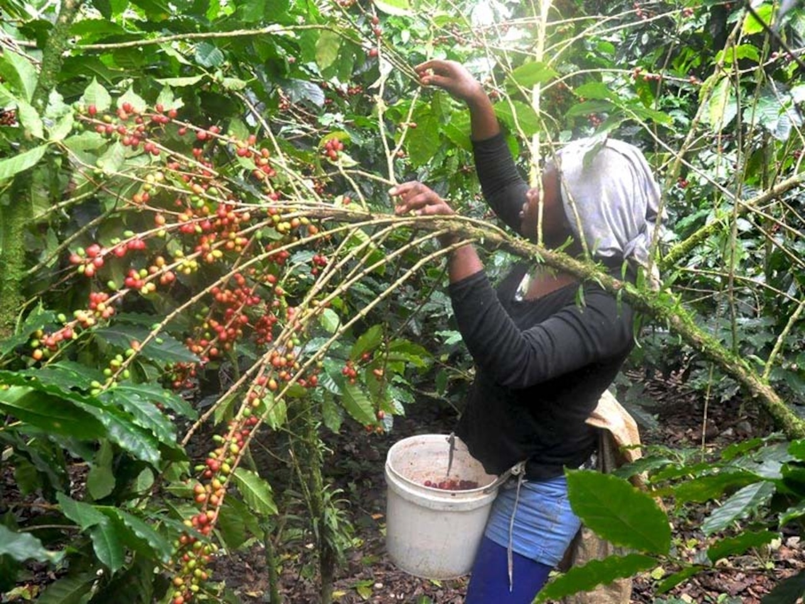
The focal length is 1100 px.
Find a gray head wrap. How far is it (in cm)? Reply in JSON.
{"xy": [610, 198], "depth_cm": 234.0}
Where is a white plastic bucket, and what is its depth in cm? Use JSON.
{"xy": [433, 509], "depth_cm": 251.4}
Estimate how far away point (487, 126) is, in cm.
251.8
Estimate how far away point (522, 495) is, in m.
2.573
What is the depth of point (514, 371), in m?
2.278
